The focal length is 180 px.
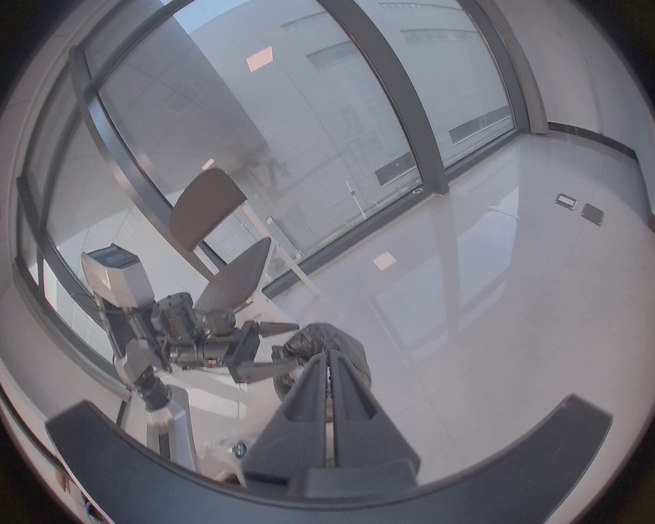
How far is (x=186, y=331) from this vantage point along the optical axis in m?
0.24

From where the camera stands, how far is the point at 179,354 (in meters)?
0.24

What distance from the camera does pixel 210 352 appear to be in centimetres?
25.7

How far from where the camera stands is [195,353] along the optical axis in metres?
0.25

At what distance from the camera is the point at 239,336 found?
11.53 inches

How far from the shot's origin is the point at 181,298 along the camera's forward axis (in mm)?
241

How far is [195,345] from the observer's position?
25.3 cm

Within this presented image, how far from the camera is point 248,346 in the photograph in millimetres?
304

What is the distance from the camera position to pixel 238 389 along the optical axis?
31.38 inches

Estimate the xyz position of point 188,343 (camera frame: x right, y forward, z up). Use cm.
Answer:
(-24.6, 24.9, -14.4)
